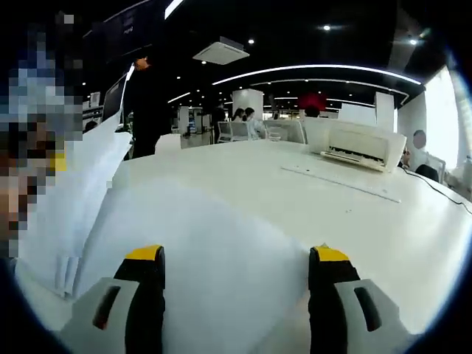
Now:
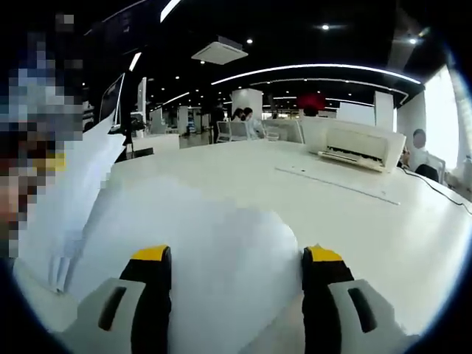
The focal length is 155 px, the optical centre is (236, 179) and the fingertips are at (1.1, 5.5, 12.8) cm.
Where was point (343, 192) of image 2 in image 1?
[345, 191]
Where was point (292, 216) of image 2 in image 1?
[296, 216]
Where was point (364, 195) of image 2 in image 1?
[366, 194]
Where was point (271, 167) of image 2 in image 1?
[273, 167]
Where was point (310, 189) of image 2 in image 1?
[313, 188]
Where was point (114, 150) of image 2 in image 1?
[121, 148]
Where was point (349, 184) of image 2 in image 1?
[351, 183]
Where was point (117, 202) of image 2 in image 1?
[120, 202]
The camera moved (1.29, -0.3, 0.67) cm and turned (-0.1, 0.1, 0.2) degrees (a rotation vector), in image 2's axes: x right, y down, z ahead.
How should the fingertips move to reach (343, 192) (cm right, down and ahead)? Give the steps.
Match in image 1: (345, 191)
Lens distortion: too large to triangulate
Estimated depth ~ 23.0 cm
Right of the camera ~ 19.1 cm
Down from the camera ~ 2.3 cm
Offset = (right, down, depth) - fingertips = (19.1, 2.3, 23.0) - (1.1, 5.5, 12.8) = (18.0, -3.2, 10.2) cm
Would closing now pinch that exact spot? no
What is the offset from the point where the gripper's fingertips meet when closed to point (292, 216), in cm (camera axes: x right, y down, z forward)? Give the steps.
Match in image 1: (296, 216)
Lens distortion: small
With the camera's turn undone = (296, 216) rotated by (0.1, -0.1, -0.2) degrees = (296, 215)
Shift in x = 296 - 292 = 4 px, too small to triangulate
Estimated depth ~ 17.2 cm
Right of the camera ~ 6.6 cm
Down from the camera ~ 4.4 cm
Offset = (right, down, depth) - fingertips = (6.6, 4.4, 17.2) - (1.1, 5.5, 12.8) = (5.5, -1.1, 4.4) cm
Would closing now pinch that exact spot? no
